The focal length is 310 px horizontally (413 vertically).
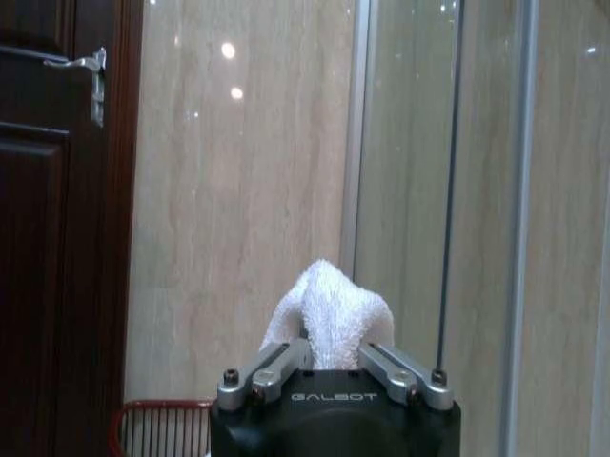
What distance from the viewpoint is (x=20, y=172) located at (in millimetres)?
750

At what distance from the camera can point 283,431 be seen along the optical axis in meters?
0.11

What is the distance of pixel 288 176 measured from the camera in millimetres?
787

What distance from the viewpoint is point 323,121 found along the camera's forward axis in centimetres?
80.4

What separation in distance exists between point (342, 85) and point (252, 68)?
0.779ft

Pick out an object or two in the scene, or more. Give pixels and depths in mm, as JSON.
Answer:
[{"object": "towel", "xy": [329, 319], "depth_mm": 170}]

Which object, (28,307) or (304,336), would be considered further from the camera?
(28,307)

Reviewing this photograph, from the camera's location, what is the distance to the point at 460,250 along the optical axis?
16.66 inches

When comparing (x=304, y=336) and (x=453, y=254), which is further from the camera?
(x=453, y=254)

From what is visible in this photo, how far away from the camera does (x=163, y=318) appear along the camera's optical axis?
28.66 inches

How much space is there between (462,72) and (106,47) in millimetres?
838

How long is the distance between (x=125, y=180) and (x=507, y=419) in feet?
2.53

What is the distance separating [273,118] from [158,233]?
0.35 metres

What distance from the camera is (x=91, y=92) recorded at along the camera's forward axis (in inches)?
30.47

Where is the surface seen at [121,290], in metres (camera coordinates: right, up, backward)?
(-0.422, -0.097, -0.688)

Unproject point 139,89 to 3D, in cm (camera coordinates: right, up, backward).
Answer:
(-39.2, 25.1, -70.8)

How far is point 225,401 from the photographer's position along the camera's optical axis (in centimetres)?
11.7

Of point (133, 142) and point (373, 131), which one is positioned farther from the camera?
point (373, 131)
